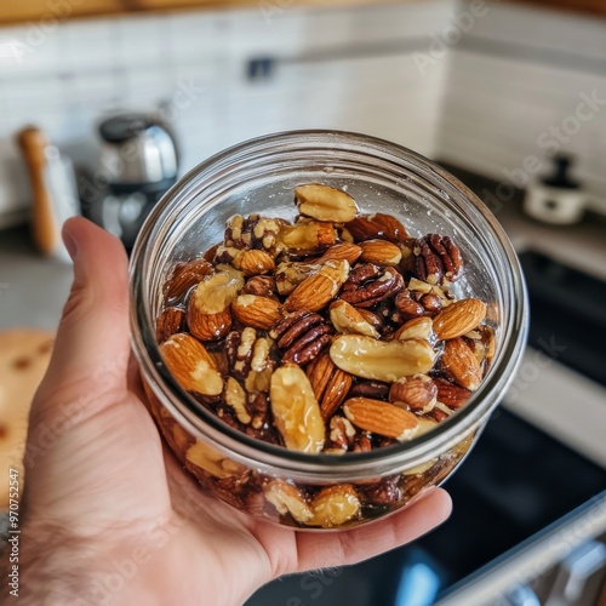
(1) Would the jar rim make it through a 7.1 cm-wide passage? True or false?
Solution: False
(2) What depth does the camera see the jar rim at? Roughly is fine.
Solution: About 24 cm
